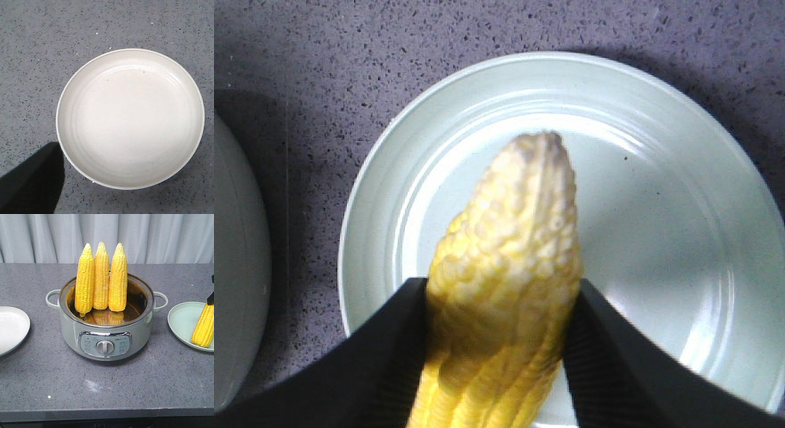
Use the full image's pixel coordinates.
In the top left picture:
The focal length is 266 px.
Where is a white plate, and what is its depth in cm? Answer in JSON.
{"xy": [130, 117], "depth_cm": 36.8}
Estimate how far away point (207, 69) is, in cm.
40.9
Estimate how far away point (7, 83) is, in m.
0.405
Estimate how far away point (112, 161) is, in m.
0.341
